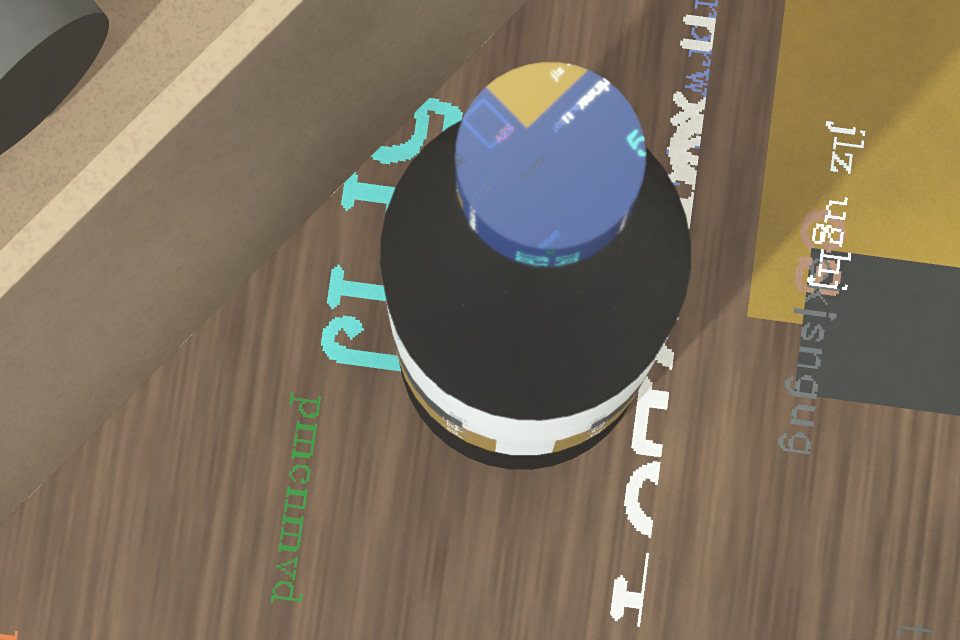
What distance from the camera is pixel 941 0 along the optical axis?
0.66 meters

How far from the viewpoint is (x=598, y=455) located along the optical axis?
2.097ft

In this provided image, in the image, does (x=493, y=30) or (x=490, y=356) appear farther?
(x=493, y=30)

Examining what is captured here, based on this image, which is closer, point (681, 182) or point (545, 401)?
point (545, 401)

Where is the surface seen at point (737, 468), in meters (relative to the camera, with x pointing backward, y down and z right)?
(-0.639, 0.036, 0.063)

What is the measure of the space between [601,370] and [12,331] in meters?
0.11

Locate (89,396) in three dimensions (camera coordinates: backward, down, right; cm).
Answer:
(-60.1, 1.7, -8.9)

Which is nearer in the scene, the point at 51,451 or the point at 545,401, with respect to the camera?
the point at 545,401

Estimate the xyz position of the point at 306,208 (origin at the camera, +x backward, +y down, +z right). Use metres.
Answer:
(-0.634, -0.027, -0.042)

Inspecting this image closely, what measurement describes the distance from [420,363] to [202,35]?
6.55 inches

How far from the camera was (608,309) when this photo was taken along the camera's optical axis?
0.48 m

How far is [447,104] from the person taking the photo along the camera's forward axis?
0.65 meters

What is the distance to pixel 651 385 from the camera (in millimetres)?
642

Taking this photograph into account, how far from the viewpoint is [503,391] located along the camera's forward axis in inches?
19.58

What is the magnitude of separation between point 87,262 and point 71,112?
0.15m

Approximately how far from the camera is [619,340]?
1.601 feet

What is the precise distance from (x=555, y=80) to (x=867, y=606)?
25.7 cm

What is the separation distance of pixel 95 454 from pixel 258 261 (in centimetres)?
6.1

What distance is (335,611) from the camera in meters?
0.63

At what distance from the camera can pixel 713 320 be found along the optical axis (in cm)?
64.4

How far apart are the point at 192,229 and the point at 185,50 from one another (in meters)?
0.11
